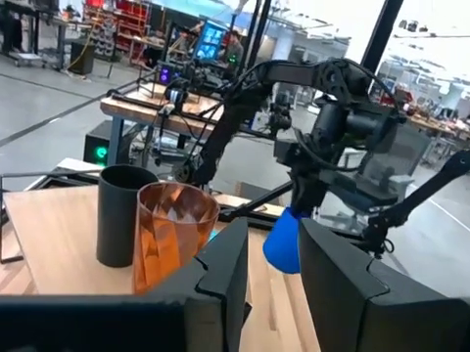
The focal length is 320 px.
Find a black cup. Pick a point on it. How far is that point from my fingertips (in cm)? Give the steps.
Where the fingertips would meet: pixel (278, 234), depth: about 11.0 cm
Black cup: pixel (123, 179), depth: about 45.1 cm
Forward = object depth - fingertip depth = 45.1 - 11.0 = 34.1 cm
Right of the fingertips: about -18.8 cm
Down from the fingertips: about -1.8 cm
Total distance = sqrt(forward^2 + right^2 + down^2) = sqrt(34.1^2 + (-18.8)^2 + (-1.8)^2) = 39.0 cm
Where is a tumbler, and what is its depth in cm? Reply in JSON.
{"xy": [178, 209], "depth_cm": 38.8}
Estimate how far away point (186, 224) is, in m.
0.32
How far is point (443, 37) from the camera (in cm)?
491.8
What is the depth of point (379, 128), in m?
0.52
